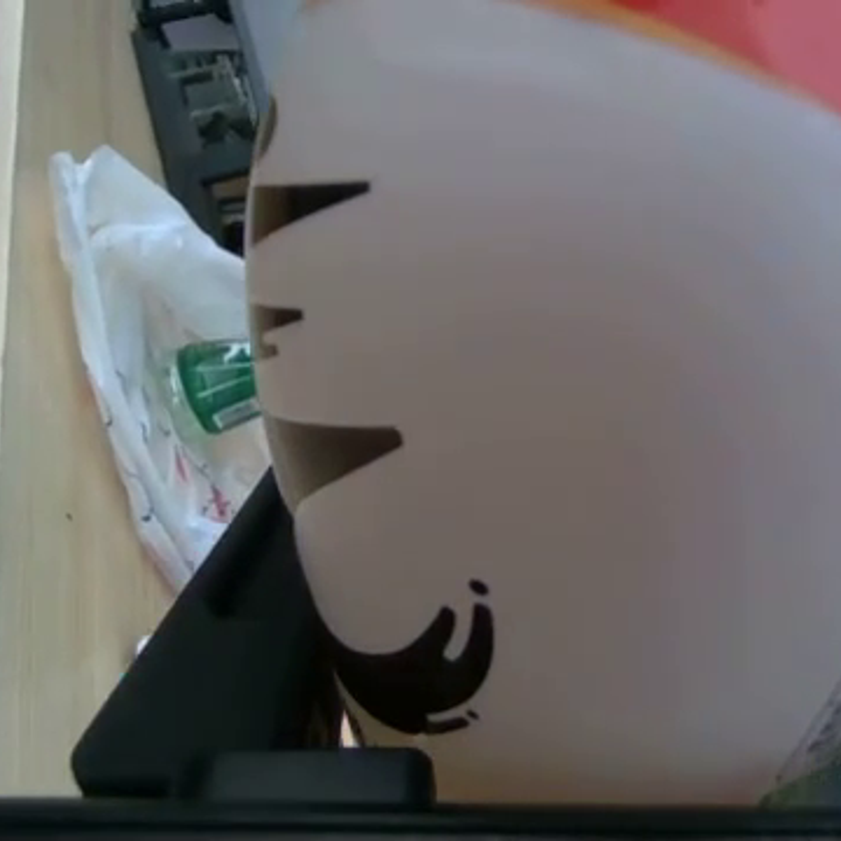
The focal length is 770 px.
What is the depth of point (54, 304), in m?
0.405
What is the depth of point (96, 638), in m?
0.334
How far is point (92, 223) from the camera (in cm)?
44.3
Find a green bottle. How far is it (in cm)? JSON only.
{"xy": [211, 365], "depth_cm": 54.4}
